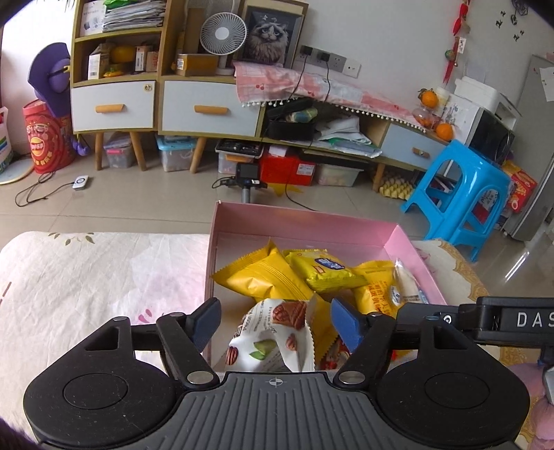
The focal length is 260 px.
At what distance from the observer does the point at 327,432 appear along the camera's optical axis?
4.1 cm

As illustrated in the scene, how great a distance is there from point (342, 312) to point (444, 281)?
32.0cm

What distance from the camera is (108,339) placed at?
7.5 centimetres

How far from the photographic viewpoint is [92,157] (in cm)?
96.2

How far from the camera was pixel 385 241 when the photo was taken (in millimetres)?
358

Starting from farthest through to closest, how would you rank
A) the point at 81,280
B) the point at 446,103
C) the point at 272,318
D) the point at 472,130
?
the point at 446,103
the point at 472,130
the point at 81,280
the point at 272,318

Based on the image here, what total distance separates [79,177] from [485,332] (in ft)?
4.072

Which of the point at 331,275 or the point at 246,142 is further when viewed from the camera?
the point at 246,142

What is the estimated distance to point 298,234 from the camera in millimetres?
328

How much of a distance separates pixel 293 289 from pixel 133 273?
170mm

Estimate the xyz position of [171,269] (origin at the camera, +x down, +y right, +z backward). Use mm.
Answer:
(32, -114, -261)

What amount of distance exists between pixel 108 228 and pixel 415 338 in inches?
34.44

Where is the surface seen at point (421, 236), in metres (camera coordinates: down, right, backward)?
(-0.013, 0.656, -1.051)

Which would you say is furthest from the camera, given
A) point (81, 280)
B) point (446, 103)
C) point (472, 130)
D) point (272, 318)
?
point (446, 103)

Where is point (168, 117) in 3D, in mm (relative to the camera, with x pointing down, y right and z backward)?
(-449, -401, -815)

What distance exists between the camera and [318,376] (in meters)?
0.061

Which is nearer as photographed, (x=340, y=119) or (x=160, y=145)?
(x=160, y=145)

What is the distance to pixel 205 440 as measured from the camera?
38 mm

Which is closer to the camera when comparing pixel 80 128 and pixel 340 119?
pixel 80 128

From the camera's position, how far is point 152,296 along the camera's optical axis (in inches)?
9.12

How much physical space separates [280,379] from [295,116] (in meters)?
0.955

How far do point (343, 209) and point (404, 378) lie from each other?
41.27 inches

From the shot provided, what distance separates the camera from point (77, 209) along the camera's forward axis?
0.724 metres
